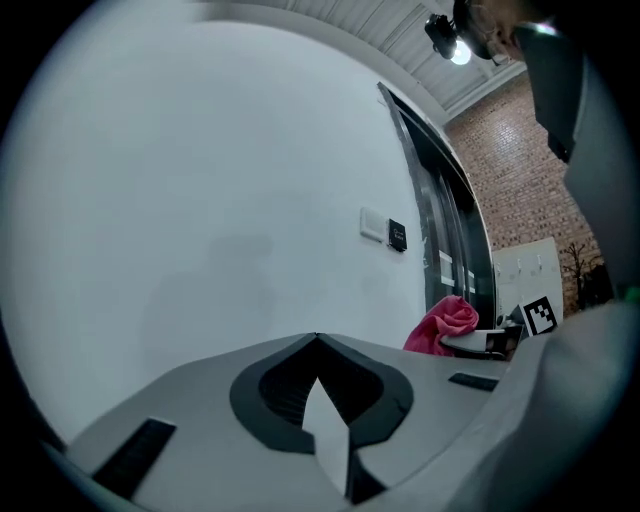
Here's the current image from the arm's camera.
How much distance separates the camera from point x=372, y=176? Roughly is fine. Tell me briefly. Along the camera's viewing axis, point x=372, y=176 is 0.47m out.
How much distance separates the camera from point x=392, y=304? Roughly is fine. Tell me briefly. Along the camera's viewing axis, point x=392, y=304 is 0.38m out.
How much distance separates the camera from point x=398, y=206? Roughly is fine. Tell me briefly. Along the camera's viewing axis, point x=398, y=206 is 0.49m out.
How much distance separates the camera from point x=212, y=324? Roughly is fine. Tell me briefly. Along the camera's viewing axis, point x=212, y=324 is 0.20m out.
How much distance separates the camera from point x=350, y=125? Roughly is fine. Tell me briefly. Along the camera's viewing axis, point x=350, y=125 is 0.50m out.
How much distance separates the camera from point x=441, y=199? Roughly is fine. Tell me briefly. Along the camera's viewing axis, point x=441, y=199 is 1.15m out.
